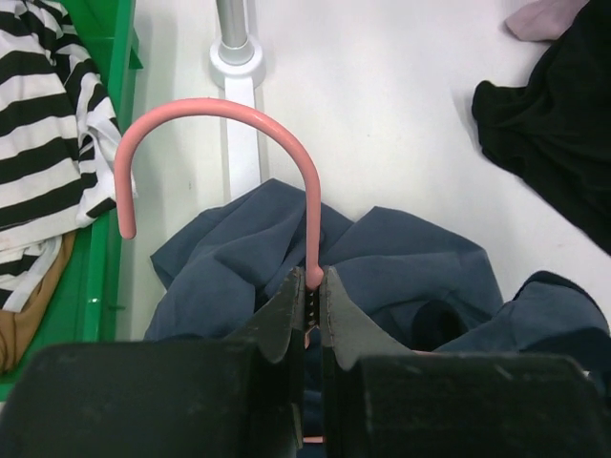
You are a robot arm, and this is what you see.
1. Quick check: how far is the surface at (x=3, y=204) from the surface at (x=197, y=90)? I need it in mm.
206 mm
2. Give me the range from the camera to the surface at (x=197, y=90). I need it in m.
0.395 m
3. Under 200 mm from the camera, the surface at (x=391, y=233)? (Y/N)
N
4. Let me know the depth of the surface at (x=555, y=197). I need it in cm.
38.0 cm
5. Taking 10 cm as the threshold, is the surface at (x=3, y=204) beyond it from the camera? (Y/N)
Y
